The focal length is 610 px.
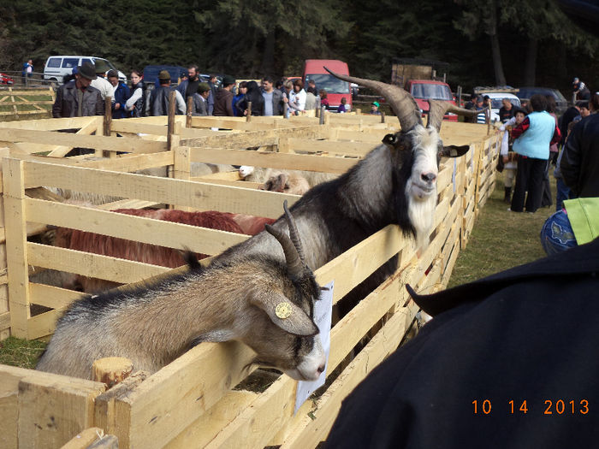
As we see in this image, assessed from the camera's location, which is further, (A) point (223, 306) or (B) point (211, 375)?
(A) point (223, 306)

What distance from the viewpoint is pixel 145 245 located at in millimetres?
5484

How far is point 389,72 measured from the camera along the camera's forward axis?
4250 centimetres

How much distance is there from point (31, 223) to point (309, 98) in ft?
49.7

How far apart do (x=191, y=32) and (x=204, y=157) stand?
139ft

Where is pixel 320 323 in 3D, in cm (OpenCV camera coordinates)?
(9, 42, 257)

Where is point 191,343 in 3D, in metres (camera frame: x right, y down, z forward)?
(-0.47, 0.51, 2.62)

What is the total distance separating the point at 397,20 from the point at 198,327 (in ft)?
142

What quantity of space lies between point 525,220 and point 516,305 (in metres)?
11.9

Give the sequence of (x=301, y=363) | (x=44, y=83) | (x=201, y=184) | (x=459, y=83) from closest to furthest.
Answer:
(x=301, y=363), (x=201, y=184), (x=44, y=83), (x=459, y=83)

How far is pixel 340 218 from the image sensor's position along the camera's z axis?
445 centimetres

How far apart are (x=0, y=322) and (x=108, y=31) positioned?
144 ft

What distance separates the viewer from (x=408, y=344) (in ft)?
3.26

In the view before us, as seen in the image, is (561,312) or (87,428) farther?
(87,428)

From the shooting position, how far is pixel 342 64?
31.1 metres

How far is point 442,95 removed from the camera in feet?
85.7

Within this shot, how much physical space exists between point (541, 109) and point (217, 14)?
33656mm

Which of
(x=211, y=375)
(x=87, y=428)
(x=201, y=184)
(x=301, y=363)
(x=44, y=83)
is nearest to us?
(x=87, y=428)

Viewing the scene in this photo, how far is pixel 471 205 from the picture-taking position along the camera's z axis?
10.8 m

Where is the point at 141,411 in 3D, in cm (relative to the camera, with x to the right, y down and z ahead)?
(-38, 45, 147)

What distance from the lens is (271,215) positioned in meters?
4.69

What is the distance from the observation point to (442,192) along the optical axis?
6391mm

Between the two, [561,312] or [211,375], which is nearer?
[561,312]
